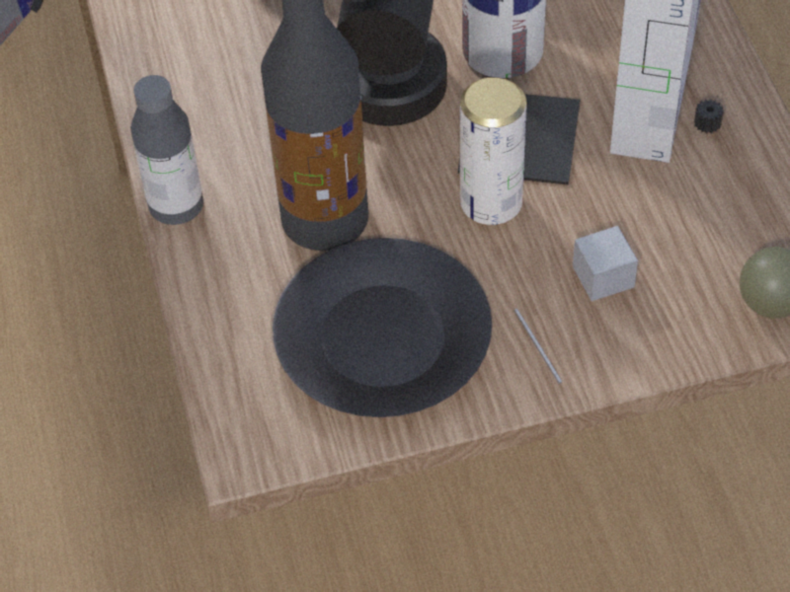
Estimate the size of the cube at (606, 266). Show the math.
True span ≈ 5.2 cm
Edges: (595, 232), (615, 292)
Apparent span = √((615 - 595)² + (292 - 232)²) = 63 px
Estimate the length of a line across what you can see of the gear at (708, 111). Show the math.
True span ≈ 2.9 cm
Edges: (705, 132), (711, 100)
Apparent span = √((711 - 705)² + (132 - 100)²) = 33 px
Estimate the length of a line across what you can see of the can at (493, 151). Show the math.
True span ≈ 5.2 cm
Edges: (460, 151), (523, 151)
Apparent span = 523 - 460 = 63 px
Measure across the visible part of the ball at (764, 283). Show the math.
True span ≈ 5.4 cm
Edges: (764, 249), (764, 316)
Apparent span = 316 - 249 = 67 px
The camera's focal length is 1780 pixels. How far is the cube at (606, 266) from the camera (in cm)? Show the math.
Depth = focal length · true span / apparent span = 1780 · 5.2 / 63 = 146.9 cm
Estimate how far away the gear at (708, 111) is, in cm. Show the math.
Depth = focal length · true span / apparent span = 1780 · 2.9 / 33 = 156.4 cm
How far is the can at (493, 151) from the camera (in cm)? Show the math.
Depth = focal length · true span / apparent span = 1780 · 5.2 / 63 = 146.9 cm
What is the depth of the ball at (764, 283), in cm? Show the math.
Depth = focal length · true span / apparent span = 1780 · 5.4 / 67 = 143.5 cm
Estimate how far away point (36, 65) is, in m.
2.695
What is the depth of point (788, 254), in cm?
142.5
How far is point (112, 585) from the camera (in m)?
2.176
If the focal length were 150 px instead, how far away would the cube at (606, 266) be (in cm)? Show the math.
Depth = focal length · true span / apparent span = 150 · 5.2 / 63 = 12.4 cm
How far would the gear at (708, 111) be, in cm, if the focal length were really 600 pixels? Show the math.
Depth = focal length · true span / apparent span = 600 · 2.9 / 33 = 52.7 cm
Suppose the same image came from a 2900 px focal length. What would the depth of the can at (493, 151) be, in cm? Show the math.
Depth = focal length · true span / apparent span = 2900 · 5.2 / 63 = 239.4 cm
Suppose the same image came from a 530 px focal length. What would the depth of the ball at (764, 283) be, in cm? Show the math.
Depth = focal length · true span / apparent span = 530 · 5.4 / 67 = 42.7 cm
